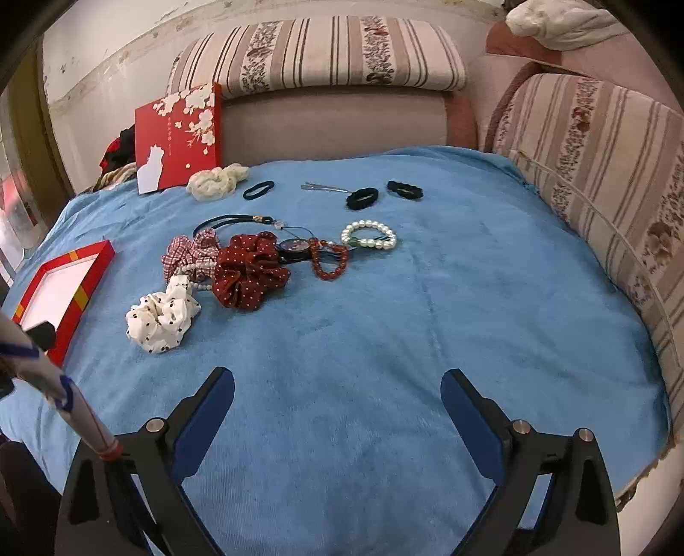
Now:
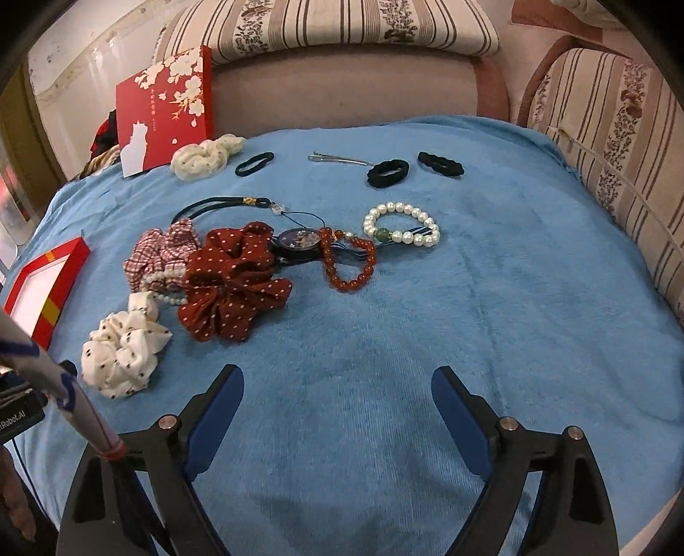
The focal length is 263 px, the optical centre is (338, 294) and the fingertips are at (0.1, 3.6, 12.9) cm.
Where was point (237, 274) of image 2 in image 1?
[255, 261]
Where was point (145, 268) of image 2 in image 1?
[179, 262]
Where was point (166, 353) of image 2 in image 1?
[197, 319]
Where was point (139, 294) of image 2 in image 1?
[179, 276]
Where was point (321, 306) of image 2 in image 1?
[309, 288]
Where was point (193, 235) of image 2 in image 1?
[216, 240]
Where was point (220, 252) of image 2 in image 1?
[242, 249]
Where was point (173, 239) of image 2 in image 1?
[201, 242]
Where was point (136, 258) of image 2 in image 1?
[172, 254]
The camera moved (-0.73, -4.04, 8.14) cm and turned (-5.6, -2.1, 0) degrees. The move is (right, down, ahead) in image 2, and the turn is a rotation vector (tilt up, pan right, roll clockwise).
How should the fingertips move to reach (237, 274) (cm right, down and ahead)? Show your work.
Match in image 1: (255, 261)
Lens distortion: small
Without the rotation = (255, 261) rotated by (5.6, 2.1, 0) degrees = (264, 235)
Shift in y = 235 - 274 = -39 px
Pixels from centre = 235 - 294 = -59 px
Depth = (focal length × move down - pixels from centre × move ahead) / shift = (263 × (-4.04) - (-59) × 8.14) / (-39) = (-1062.52 - (-480.26)) / (-39) = -582.26 / (-39) = 14.9 cm
Right of the camera ≈ -6.0 cm
Down from the camera ≈ -1.2 cm
From the fingertips = (right, down, depth) - fingertips = (-6.0, -1.2, 14.9) - (0.1, 3.6, 12.9) = (-6.1, -4.8, 2.0) cm
Between the fingers? no
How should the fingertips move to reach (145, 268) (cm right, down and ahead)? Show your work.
Match in image 1: (179, 262)
Lens distortion: too large to triangulate
Estimated depth ≈ 18.3 cm
Right of the camera ≈ -16.7 cm
Down from the camera ≈ -2.3 cm
From the fingertips = (right, down, depth) - fingertips = (-16.7, -2.3, 18.3) - (0.1, 3.6, 12.9) = (-16.8, -5.9, 5.4) cm
Between the fingers? no
